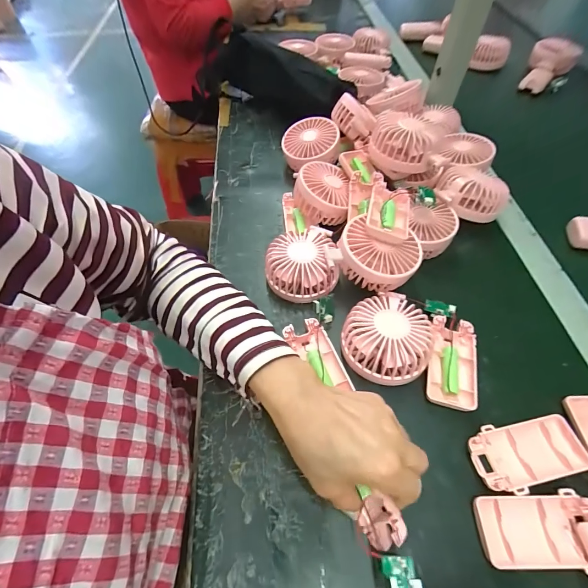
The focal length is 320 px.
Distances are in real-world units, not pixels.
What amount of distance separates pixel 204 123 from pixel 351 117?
0.587 metres

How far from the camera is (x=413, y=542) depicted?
261mm

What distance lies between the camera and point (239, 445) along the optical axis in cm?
29.8

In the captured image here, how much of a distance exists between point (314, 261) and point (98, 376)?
237mm

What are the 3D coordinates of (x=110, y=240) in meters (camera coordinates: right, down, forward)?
(-0.139, -0.040, 0.245)

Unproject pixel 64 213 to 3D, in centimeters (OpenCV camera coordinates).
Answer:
(-15.0, -5.3, 21.2)

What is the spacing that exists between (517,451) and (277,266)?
28.4cm

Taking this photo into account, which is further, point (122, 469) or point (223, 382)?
point (223, 382)

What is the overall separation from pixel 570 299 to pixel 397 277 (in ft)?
0.749

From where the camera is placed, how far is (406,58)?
2.467 ft

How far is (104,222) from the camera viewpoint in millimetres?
244

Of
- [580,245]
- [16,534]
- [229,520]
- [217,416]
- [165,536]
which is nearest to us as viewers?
[16,534]

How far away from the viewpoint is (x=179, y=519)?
0.221 m

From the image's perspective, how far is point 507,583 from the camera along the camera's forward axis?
9.41 inches

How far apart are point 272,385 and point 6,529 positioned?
146 mm

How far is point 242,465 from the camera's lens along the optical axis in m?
0.290

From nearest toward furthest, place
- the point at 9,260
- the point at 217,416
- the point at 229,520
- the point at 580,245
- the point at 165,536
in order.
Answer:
the point at 9,260, the point at 165,536, the point at 229,520, the point at 217,416, the point at 580,245

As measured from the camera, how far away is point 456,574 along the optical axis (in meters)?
0.247

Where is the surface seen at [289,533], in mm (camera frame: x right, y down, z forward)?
(-3, 195, 263)

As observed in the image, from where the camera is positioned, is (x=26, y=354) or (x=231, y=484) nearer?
(x=26, y=354)

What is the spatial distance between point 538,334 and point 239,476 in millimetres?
344

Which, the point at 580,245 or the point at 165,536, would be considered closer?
the point at 165,536

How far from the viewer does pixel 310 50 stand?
0.683 meters
